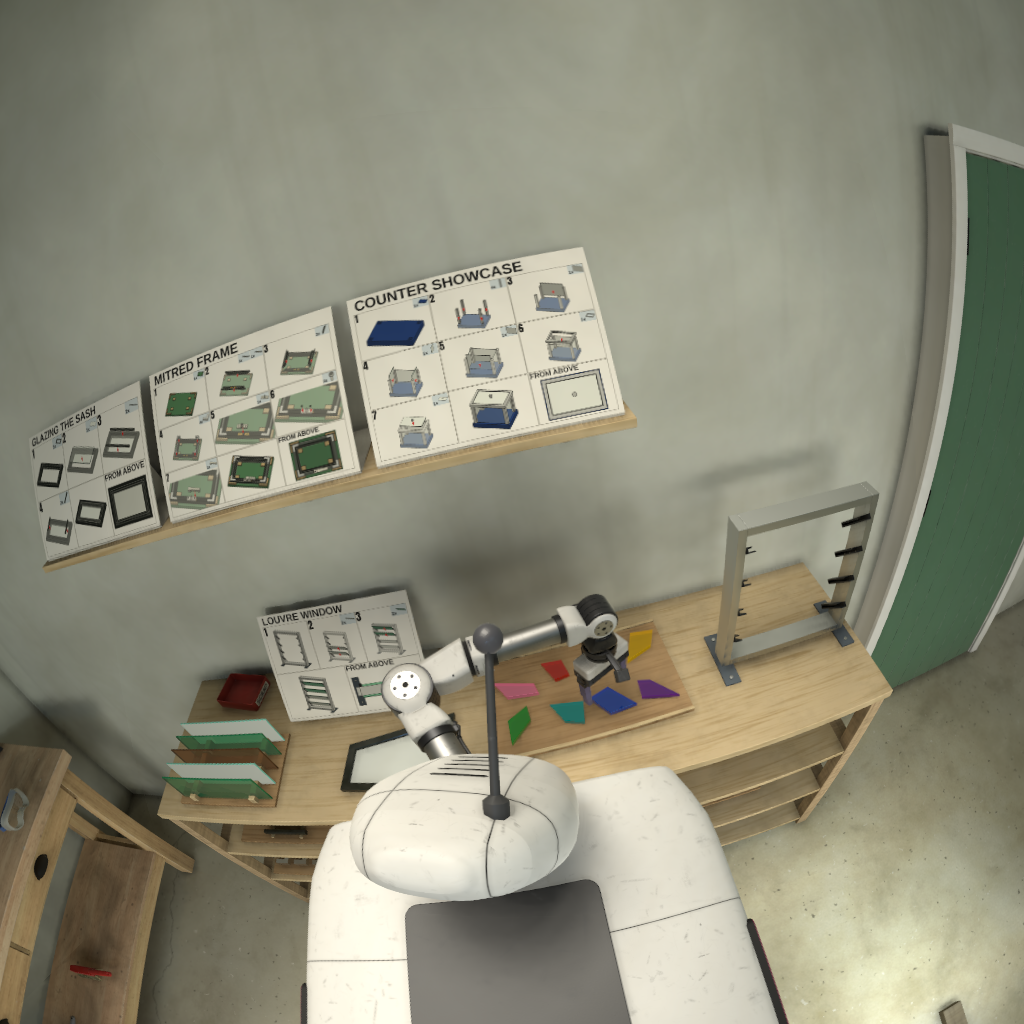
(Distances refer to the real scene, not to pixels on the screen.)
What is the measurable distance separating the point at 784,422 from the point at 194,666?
1808mm

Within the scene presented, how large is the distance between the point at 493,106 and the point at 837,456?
112.9 centimetres

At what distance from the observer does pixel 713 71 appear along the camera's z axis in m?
0.652

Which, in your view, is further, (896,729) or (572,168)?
(896,729)

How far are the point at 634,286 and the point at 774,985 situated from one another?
1044mm

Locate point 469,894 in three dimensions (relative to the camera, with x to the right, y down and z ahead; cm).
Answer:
(-2.7, 24.1, 26.2)

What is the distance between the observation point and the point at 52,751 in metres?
1.153

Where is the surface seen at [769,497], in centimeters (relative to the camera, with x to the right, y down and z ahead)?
(65.4, -3.7, 119.7)

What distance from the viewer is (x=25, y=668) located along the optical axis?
1.360 meters

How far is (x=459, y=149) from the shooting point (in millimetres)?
729

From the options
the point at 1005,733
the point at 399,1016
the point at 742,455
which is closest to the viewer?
the point at 399,1016

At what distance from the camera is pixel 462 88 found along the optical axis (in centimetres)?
66.5

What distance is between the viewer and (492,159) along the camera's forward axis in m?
0.744

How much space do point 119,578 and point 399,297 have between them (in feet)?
3.694

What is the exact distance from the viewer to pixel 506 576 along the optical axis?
125.4cm

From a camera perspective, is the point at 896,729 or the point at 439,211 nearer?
the point at 439,211

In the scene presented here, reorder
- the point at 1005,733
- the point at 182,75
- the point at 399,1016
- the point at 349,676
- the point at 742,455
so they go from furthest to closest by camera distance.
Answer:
the point at 1005,733
the point at 349,676
the point at 742,455
the point at 182,75
the point at 399,1016

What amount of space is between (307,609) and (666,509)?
2.987ft

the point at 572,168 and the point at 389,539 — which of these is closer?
the point at 572,168

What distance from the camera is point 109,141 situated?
0.591 metres

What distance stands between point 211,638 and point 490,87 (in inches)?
59.78

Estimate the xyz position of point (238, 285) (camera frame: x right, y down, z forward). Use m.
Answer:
(-0.515, -0.427, 0.812)

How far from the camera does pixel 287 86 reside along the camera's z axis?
2.029ft
